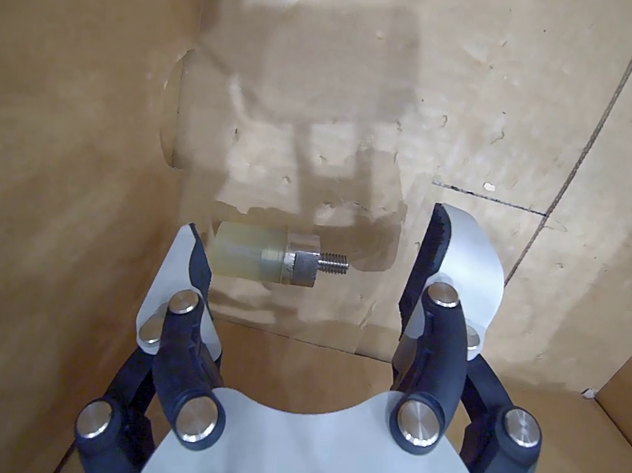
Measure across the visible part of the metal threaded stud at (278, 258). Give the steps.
Real size ≈ 2.5 cm
Edge pixels: (275, 283), (283, 230)
Size in pixels = √((283 − 275)² + (283 − 230)²) = 54 px
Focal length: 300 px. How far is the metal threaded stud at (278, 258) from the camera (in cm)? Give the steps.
Distance from the camera = focal length × real size ÷ size in pixels = 300 × 2.5 ÷ 54 = 13.9 cm
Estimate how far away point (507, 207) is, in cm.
14.1
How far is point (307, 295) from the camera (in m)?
0.167
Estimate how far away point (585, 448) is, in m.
0.166
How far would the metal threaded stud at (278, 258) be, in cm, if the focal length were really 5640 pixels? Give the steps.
Distance from the camera = focal length × real size ÷ size in pixels = 5640 × 2.5 ÷ 54 = 261.1 cm
